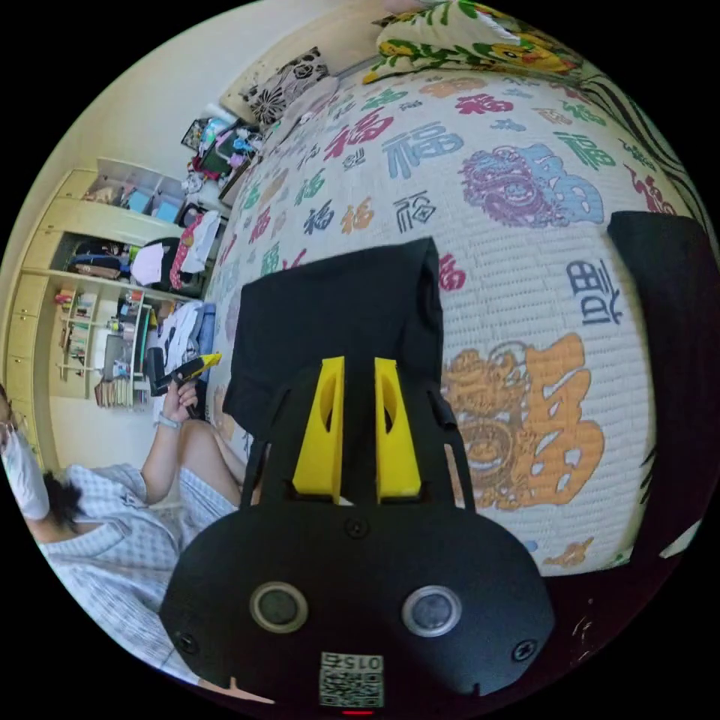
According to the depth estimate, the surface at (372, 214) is 239 millimetres from the camera.
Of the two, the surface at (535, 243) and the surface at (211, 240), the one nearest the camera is the surface at (535, 243).
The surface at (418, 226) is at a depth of 201 millimetres.
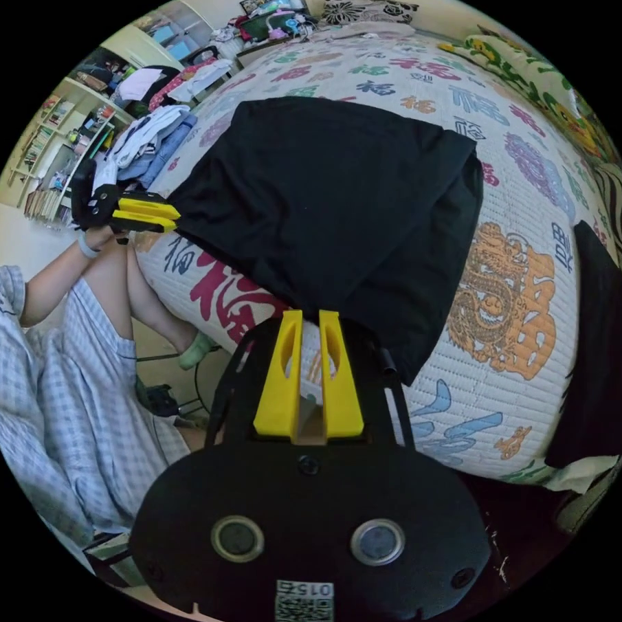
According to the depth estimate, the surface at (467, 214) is 137 millimetres from the camera.
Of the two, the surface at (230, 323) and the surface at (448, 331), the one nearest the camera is the surface at (448, 331).
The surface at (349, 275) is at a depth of 163 millimetres.
